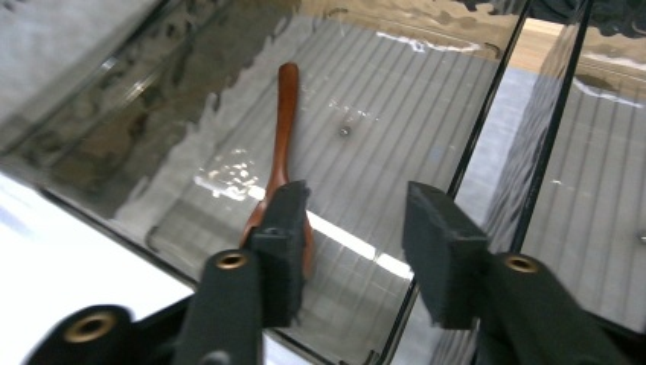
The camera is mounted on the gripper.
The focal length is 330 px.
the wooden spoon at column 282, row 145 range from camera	21.5 centimetres
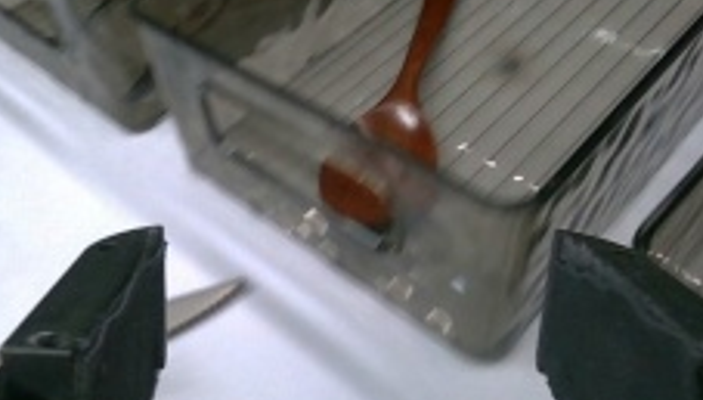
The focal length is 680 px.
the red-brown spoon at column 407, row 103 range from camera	26.8 centimetres
